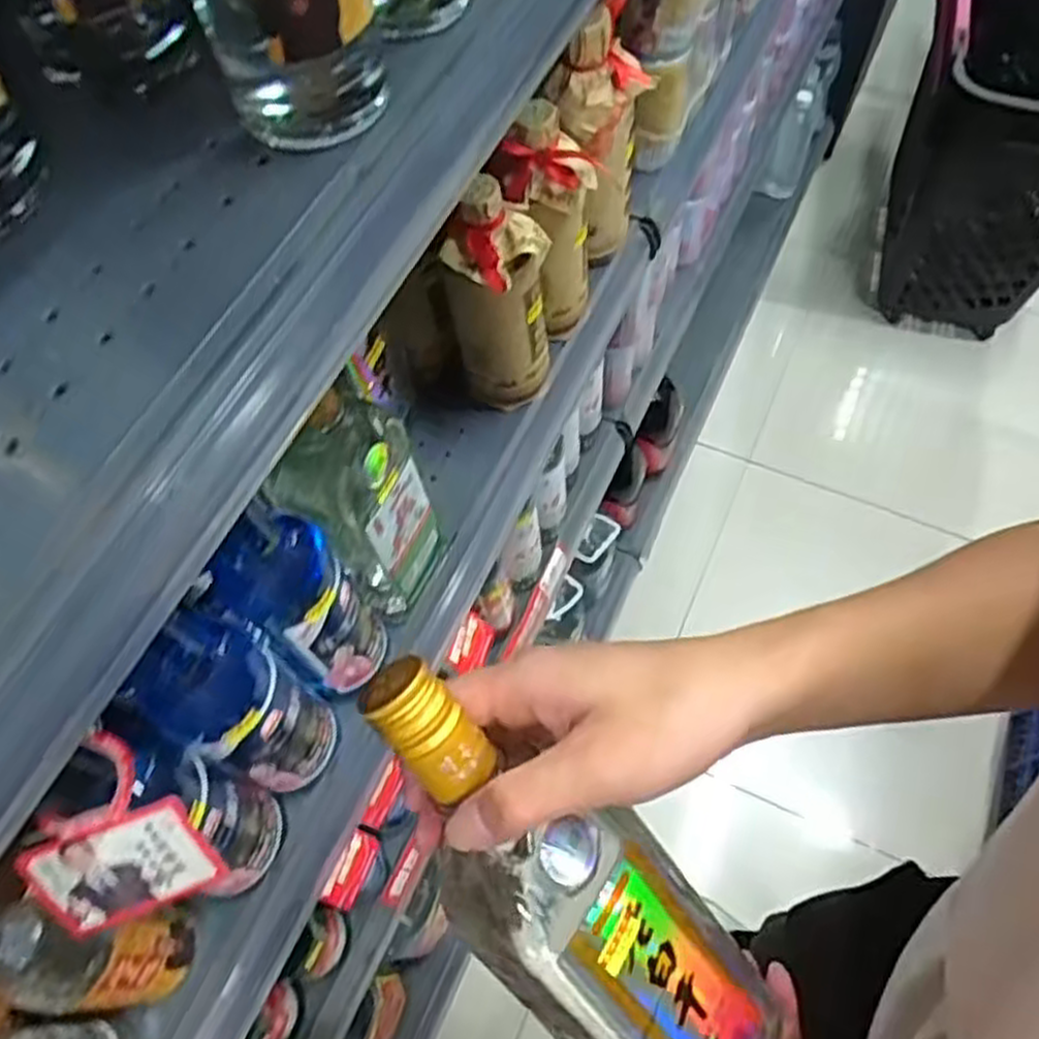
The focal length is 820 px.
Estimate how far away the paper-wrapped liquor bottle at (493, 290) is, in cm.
58.9
